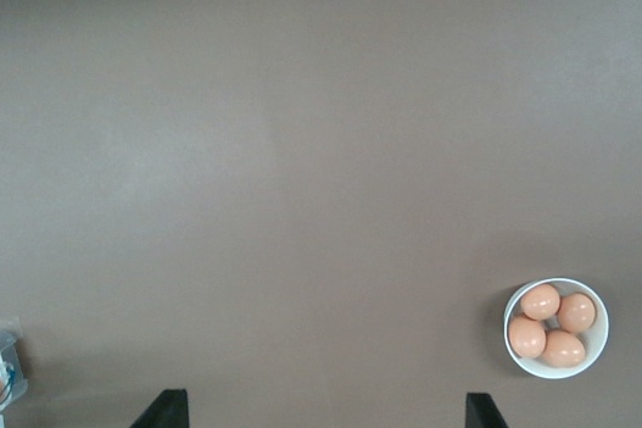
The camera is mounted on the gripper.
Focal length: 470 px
Along the tool axis, the orange-brown egg at 563,351 sits beyond the tool tip by 0.35 meters.
Relative to the end effector, the orange-brown egg at 563,351 falls on the right.
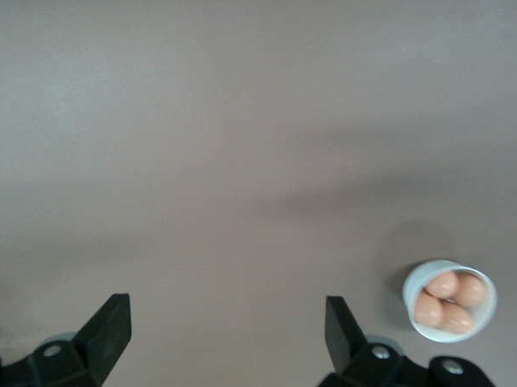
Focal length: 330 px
Along the tool axis, the orange-brown egg at 458,322 sits beyond the tool tip by 0.26 meters.
Relative to the end effector, the orange-brown egg at 458,322 falls on the right.
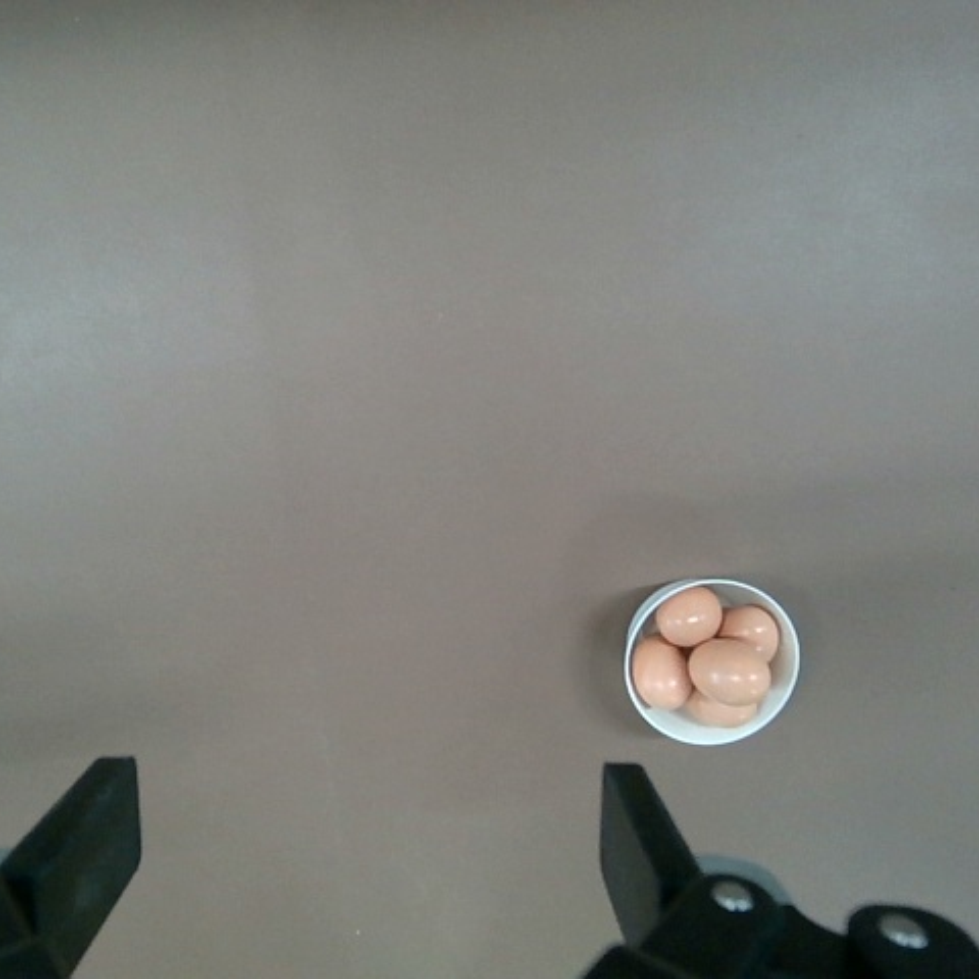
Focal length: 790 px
Along the tool axis, the bowl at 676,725 sits beyond the tool tip by 0.36 meters.
Relative to the end effector, the orange-brown egg at 690,616 falls on the right.
